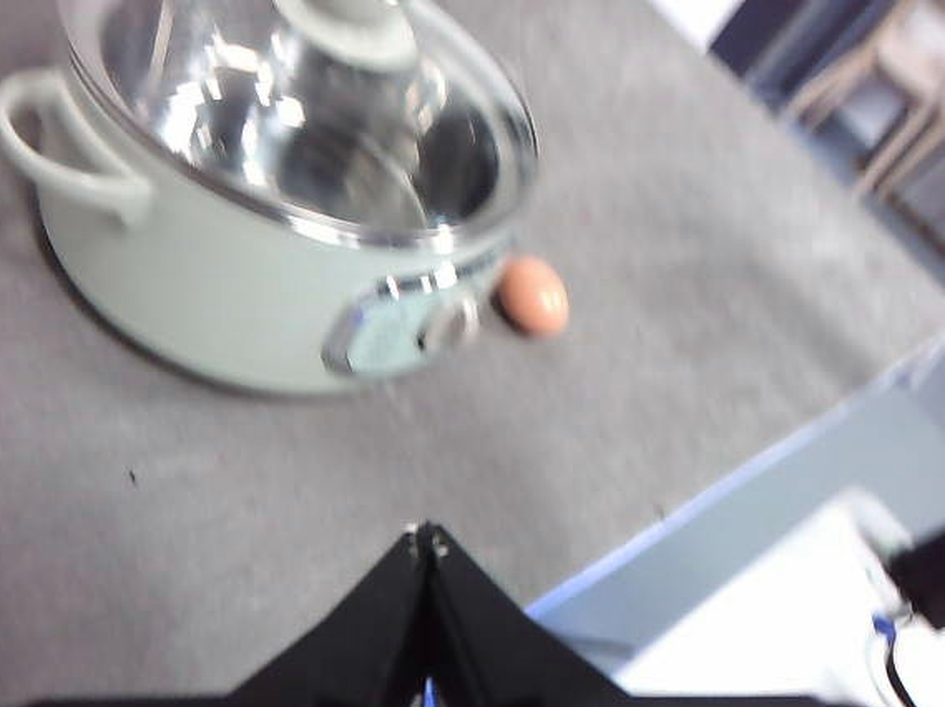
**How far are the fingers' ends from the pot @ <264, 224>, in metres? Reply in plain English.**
Right now, the pot @ <264, 224> is 0.205 metres from the gripper tips.

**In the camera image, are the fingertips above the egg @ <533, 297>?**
No.

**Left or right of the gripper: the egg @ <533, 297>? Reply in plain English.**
To line up with the egg @ <533, 297>, the gripper must shift right.

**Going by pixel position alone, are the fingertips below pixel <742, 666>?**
No.

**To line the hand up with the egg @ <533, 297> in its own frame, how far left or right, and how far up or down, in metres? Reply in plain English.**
Aligning the claw with the egg @ <533, 297> in the gripper frame takes 0.074 metres to the right and 0.043 metres down.

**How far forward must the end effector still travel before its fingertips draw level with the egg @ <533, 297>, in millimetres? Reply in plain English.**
Along where the gripper points, the separation between its tips and the egg @ <533, 297> is 391 millimetres.

